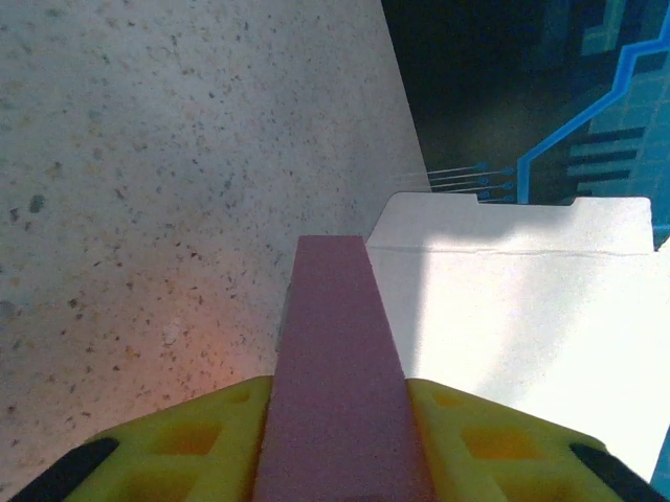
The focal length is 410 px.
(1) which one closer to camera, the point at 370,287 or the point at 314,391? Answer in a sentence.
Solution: Of the point at 314,391 and the point at 370,287, the one nearer the lens is the point at 314,391.
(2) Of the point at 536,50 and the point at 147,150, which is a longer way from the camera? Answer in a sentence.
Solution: Of the pair the point at 536,50 and the point at 147,150, the one farther out is the point at 536,50.
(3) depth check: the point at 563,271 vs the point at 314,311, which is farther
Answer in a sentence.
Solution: Comparing how far the point at 563,271 and the point at 314,311 are from the camera, the farther is the point at 563,271.
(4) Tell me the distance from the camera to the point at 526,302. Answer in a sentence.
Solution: Relative to the camera, the point at 526,302 sits at a depth of 189 millimetres.
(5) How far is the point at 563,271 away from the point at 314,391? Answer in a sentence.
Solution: The distance from the point at 563,271 to the point at 314,391 is 153 millimetres.
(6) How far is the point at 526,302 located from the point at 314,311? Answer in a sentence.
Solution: The estimated distance from the point at 314,311 to the point at 526,302 is 126 millimetres.
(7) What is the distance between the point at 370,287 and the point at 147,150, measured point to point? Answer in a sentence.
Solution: The distance from the point at 370,287 to the point at 147,150 is 93 millimetres.
